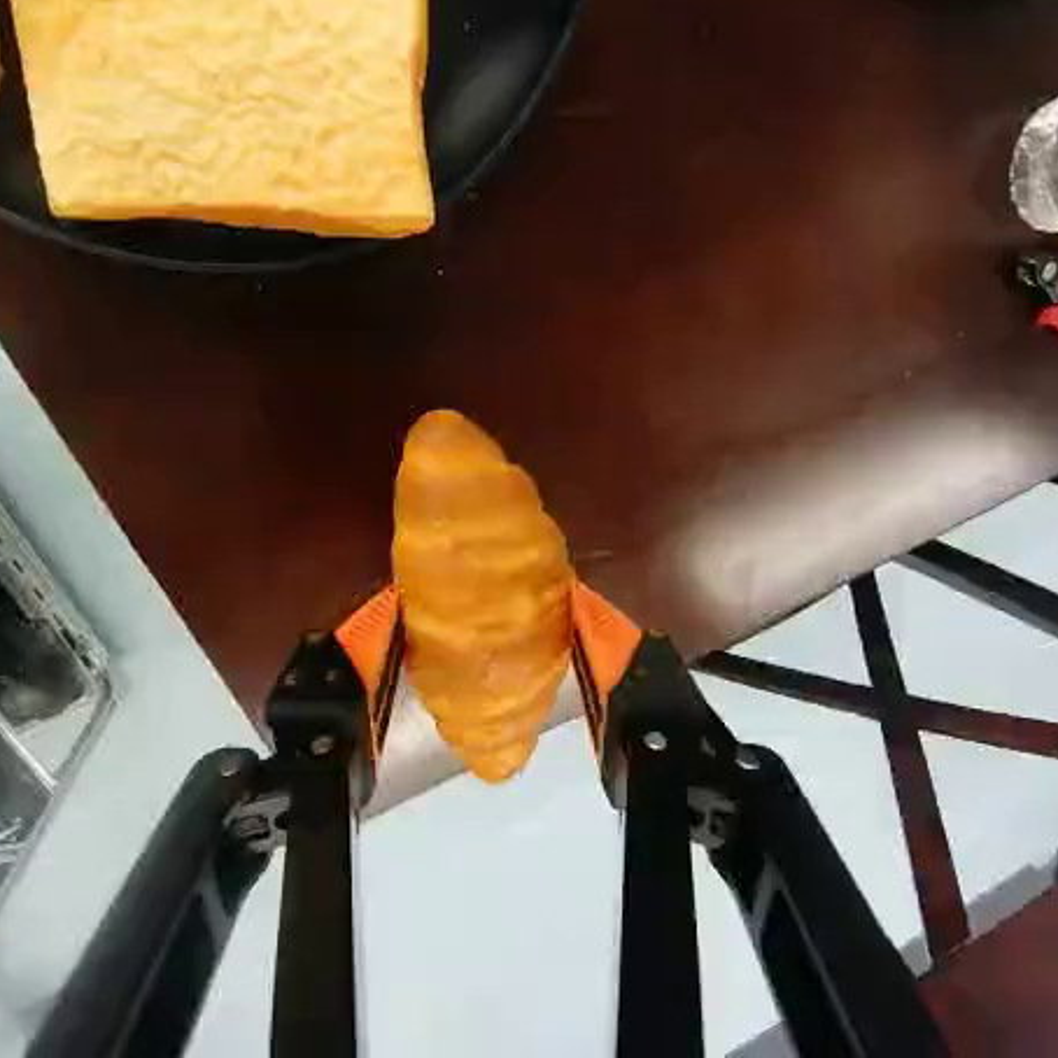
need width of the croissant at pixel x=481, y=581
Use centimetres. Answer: 5.4 cm
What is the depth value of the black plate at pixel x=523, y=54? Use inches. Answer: 7.2 in
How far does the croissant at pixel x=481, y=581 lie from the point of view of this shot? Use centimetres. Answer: 17.1 cm
